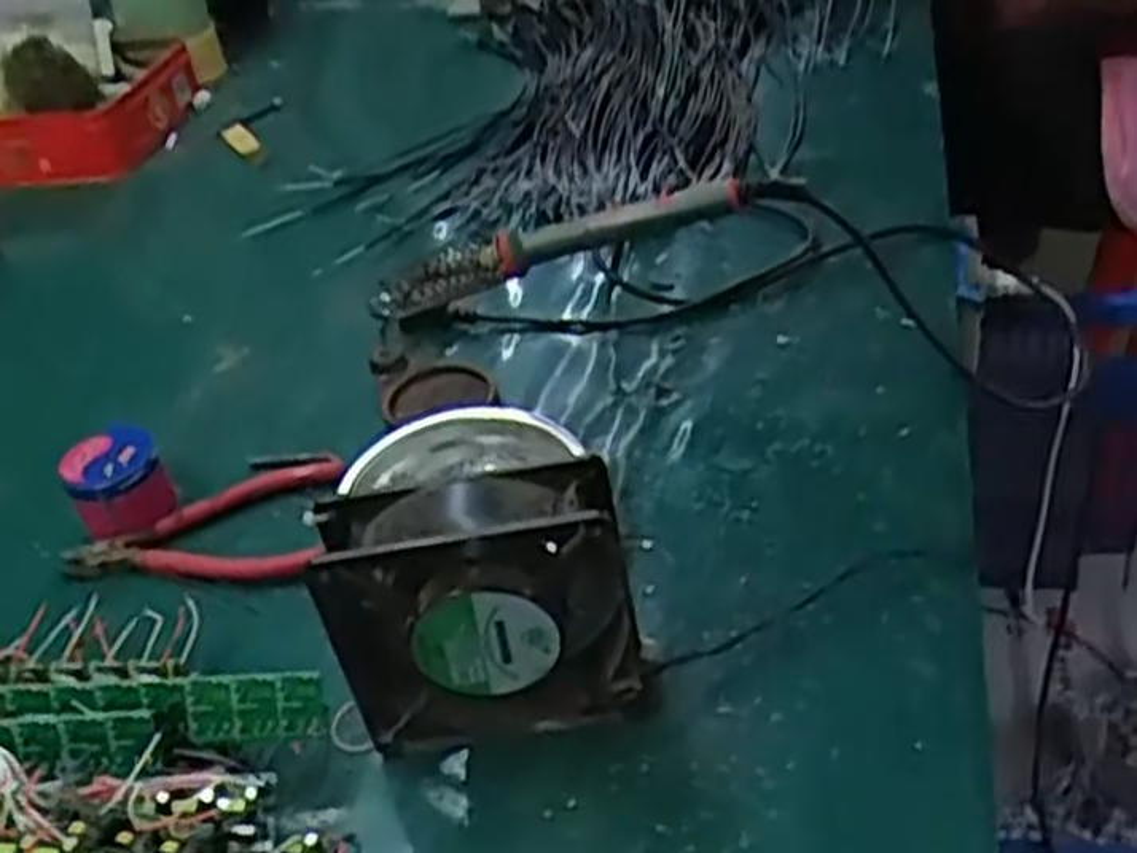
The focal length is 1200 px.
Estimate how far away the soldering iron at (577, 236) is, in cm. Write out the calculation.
Edge pixels: (372, 306), (744, 182)
Real size across the line of sight ≈ 21.7 cm
Size in the image = sqrt((744 - 372)^2 + (306 - 182)^2) = 392 px
Depth = focal length * real size / size in the image = 1200 * 21.7 / 392 = 66.4 cm
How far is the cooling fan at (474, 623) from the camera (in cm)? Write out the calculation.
Edge pixels: (323, 628), (628, 575)
Real size across the line of sight ≈ 12.8 cm
Size in the image = sqrt((628 - 323)^2 + (628 - 575)^2) = 310 px
Depth = focal length * real size / size in the image = 1200 * 12.8 / 310 = 49.5 cm
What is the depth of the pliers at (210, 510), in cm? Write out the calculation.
Edge pixels: (64, 568), (344, 465)
Real size across the line of sight ≈ 16.2 cm
Size in the image = sqrt((344 - 64)^2 + (568 - 465)^2) = 298 px
Depth = focal length * real size / size in the image = 1200 * 16.2 / 298 = 65.2 cm
